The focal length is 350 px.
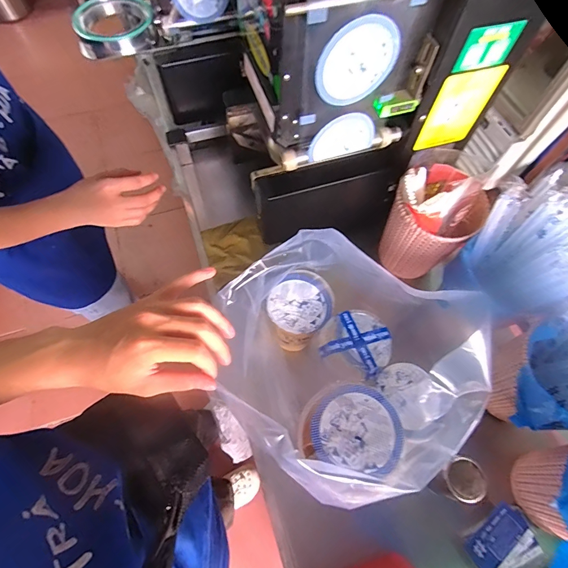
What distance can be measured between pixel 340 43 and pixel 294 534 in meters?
0.856

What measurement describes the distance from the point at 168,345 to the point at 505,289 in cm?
46.4

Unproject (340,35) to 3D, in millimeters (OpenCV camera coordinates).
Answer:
(57, -253, 361)

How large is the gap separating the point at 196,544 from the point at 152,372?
0.879 ft

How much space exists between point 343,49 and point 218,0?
1.227 ft

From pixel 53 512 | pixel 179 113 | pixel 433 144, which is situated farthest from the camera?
pixel 179 113

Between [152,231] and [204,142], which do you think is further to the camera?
[152,231]

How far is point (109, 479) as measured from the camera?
0.333 meters

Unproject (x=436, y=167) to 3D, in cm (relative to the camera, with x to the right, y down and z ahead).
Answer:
(23.5, -17.9, 54.7)

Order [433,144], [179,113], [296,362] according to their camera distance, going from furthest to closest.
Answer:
[179,113], [296,362], [433,144]

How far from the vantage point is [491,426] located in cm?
59.2

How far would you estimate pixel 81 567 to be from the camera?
0.274m

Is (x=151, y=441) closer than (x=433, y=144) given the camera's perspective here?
Yes

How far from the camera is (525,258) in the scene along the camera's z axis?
1.559ft

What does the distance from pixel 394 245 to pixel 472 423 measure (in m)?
0.323

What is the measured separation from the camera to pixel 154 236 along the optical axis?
5.432 feet

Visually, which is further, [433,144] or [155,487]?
[433,144]

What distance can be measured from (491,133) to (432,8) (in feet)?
4.481

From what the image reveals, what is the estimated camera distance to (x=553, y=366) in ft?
1.540

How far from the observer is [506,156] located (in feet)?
4.875

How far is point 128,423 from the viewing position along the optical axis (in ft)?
1.247

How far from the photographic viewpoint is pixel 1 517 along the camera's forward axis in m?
0.240

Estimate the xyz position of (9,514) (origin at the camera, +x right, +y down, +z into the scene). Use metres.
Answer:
(-0.192, 0.161, 0.248)
